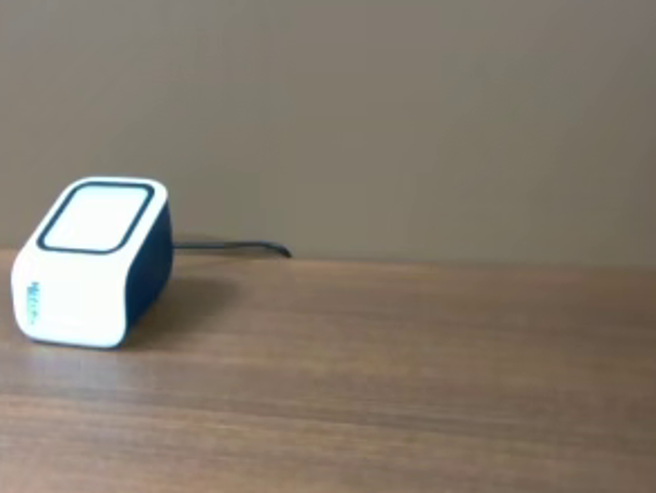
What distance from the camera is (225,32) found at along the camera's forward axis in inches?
22.56

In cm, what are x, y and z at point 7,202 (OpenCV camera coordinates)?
(-29.7, -4.1, 66.0)

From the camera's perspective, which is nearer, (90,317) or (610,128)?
(90,317)

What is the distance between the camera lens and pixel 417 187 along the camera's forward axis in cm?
60.4

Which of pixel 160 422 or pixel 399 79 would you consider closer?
pixel 160 422

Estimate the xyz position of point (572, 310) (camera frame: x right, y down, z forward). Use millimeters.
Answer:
(178, 47, 540)

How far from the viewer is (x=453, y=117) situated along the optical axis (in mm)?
578

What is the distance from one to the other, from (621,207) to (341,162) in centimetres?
22.5

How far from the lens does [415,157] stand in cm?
59.4

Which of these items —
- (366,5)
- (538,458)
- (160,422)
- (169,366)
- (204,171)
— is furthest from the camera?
(204,171)

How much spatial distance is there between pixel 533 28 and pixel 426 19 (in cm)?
7.8

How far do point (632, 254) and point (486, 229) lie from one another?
118 mm

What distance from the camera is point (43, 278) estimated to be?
1.611 feet

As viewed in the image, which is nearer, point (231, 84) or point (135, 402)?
point (135, 402)

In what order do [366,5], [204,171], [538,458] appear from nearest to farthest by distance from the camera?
[538,458]
[366,5]
[204,171]

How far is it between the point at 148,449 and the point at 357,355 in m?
0.155

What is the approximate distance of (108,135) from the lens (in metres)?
0.621

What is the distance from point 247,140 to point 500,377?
0.285 m

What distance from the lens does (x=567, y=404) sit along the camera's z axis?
433mm

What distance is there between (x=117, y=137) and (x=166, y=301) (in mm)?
155

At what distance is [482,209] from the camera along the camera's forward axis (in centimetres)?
60.5

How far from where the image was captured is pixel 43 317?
0.500m

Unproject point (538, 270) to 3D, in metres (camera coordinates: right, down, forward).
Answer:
(0.172, 0.020, 0.607)
